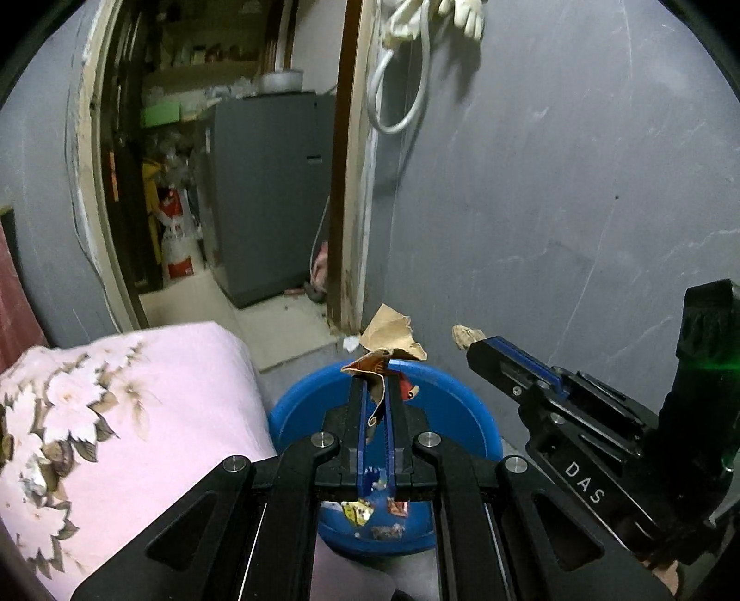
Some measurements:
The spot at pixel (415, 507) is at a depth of 43 centimetres.
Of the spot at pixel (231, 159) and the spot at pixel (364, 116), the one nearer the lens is the spot at pixel (364, 116).
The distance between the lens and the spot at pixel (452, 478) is 6 centimetres.
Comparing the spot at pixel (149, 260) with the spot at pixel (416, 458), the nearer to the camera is the spot at pixel (416, 458).
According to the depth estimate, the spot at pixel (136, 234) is 99 centimetres from the camera.
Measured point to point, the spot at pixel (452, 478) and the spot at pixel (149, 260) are 159 centimetres apart.
